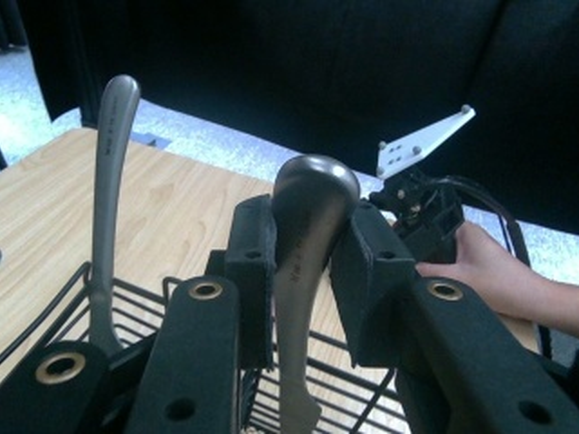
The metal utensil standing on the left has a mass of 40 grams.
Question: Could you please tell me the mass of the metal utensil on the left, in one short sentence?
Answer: The metal utensil on the left has a mass of 40 grams.

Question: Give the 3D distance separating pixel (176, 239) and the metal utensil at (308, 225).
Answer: approximately 33.6 centimeters

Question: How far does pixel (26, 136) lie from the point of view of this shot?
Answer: approximately 150.8 centimeters

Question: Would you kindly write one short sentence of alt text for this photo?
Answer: A black gripper holds a metal utensil above a black wire rack, with another utensil standing to the left.

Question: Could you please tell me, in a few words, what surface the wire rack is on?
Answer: A light wooden table

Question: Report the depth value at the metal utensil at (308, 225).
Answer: approximately 9.5 centimeters

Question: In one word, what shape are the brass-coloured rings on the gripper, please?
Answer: Round

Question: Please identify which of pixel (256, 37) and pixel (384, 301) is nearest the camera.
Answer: pixel (384, 301)

